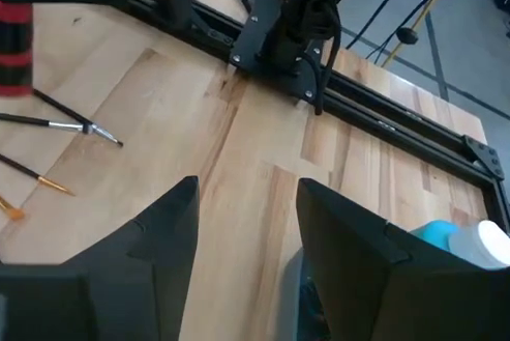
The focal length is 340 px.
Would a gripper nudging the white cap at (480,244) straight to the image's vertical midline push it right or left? Left.
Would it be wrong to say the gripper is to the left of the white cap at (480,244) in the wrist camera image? No.
